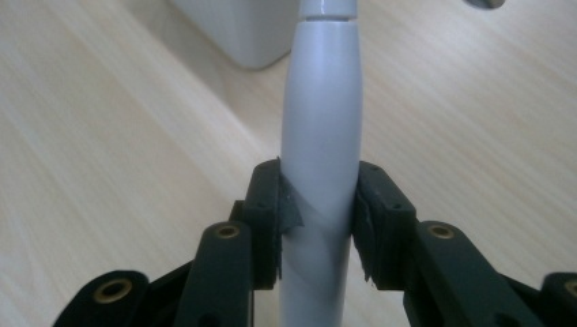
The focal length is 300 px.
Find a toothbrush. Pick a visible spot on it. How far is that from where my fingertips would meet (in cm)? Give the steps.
Where the fingertips would meet: pixel (311, 180), depth ≈ 11.2 cm
Toothbrush: pixel (323, 91), depth ≈ 8.2 cm
Ahead = object depth − fingertip depth = 8.2 − 11.2 = -3.0 cm
Right of the fingertips ≈ 0.1 cm
Down from the fingertips ≈ -2.6 cm
Distance = √(ahead² + right² + down²) = √((-3.0)² + 0.1² + (-2.6)²) = 4.0 cm
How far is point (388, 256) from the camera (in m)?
0.075
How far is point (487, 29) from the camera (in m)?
0.284
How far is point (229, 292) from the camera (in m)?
0.052
